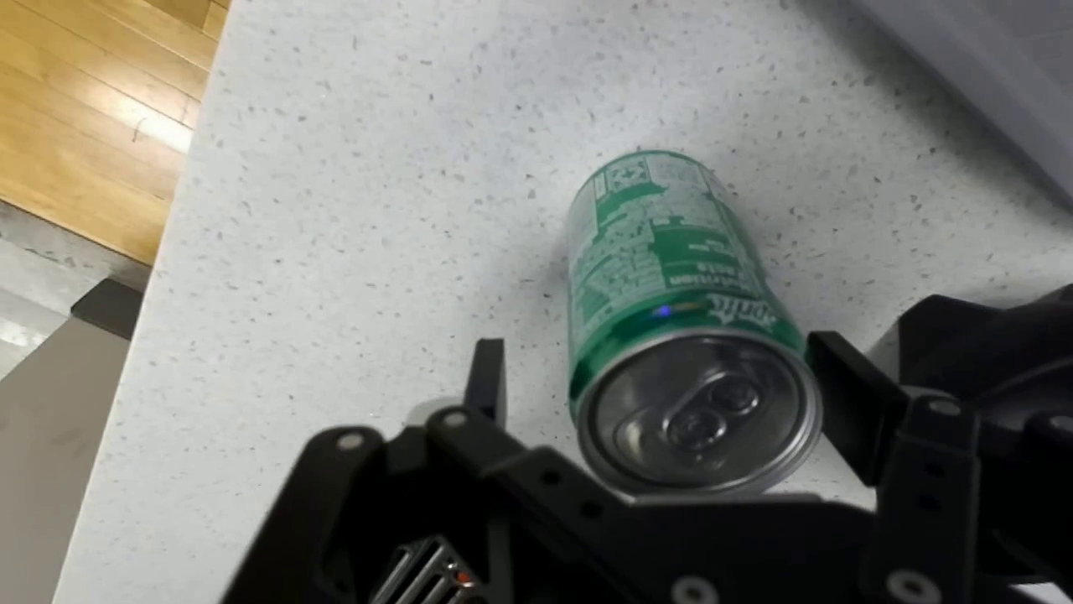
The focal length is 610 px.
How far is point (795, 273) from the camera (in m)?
0.234
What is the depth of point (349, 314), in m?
0.252
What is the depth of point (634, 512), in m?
0.084
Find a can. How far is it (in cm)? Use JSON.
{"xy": [694, 393], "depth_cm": 13.0}
